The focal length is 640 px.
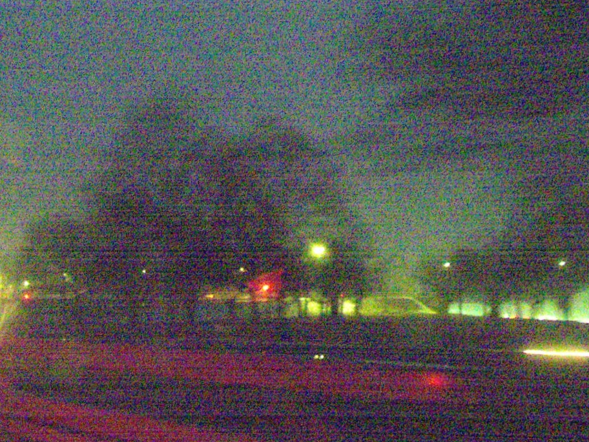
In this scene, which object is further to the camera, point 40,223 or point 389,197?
point 40,223

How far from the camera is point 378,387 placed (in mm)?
12620

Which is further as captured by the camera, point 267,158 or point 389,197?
point 267,158

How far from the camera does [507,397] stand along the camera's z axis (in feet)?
37.6

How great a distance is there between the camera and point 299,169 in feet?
132

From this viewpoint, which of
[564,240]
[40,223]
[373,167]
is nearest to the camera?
[373,167]

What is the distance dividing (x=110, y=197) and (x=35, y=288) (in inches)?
1196

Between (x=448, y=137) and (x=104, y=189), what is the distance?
29.2m

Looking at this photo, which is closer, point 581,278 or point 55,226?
point 55,226

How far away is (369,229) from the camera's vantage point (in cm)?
4036

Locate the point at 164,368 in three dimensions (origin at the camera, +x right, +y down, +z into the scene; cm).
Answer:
(-317, 349, 1523)

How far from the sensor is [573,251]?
5374 cm

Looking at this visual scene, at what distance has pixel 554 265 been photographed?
5750 cm

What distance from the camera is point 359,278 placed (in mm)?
37671

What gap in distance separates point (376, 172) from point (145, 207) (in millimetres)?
32180

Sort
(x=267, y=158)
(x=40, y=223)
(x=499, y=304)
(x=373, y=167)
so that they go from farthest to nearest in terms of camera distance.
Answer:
(x=499, y=304), (x=40, y=223), (x=267, y=158), (x=373, y=167)

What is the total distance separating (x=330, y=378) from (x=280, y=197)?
26768 millimetres

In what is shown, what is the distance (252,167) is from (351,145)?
26.1 meters

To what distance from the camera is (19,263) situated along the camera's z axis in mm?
51120

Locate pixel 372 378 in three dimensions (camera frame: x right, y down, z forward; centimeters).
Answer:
(163, 326, 1381)

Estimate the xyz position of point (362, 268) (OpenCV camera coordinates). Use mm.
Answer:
(3730, 2621, 37111)

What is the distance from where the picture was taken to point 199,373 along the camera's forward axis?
14.6 m

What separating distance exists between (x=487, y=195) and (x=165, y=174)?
32.2 metres
